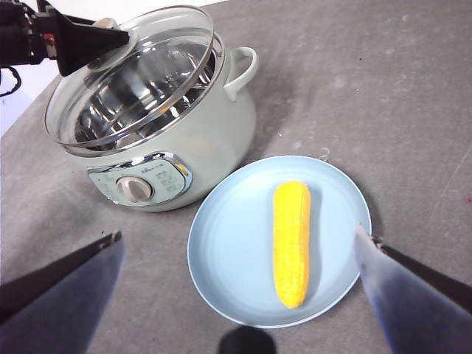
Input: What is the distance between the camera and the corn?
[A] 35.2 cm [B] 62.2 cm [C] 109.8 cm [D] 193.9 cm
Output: A
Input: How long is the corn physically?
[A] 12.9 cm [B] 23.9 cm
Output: A
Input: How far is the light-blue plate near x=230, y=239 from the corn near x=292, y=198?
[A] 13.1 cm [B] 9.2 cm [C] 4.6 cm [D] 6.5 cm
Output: B
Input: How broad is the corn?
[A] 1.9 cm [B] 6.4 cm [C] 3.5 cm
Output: C
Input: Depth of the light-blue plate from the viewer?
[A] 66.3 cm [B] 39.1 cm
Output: B
